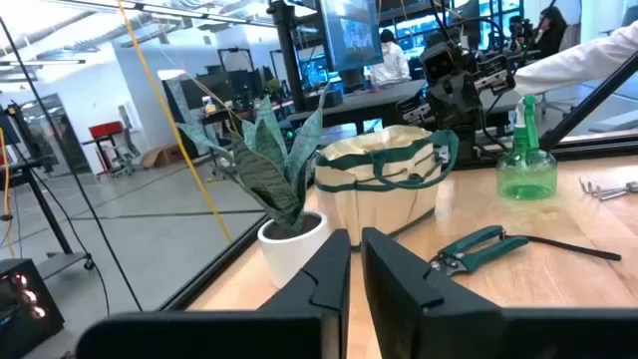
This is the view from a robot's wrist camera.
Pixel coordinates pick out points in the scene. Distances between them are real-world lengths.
The straight-line distance between point 301,247 and point 249,43 is 574.2cm.
Depth-wise, of point 271,228 and point 181,181, the nearer is point 271,228.
Point 249,43 lies at roughly 545.4cm from the camera.
Point 143,234 and point 271,228 are 334.2cm apart.
Looking at point 143,234 and point 530,120, the camera sits closer to point 530,120.
The photo places point 546,253 at a depth of 37.5cm.
From where the picture was taken, point 301,247 is about 39.6cm away.
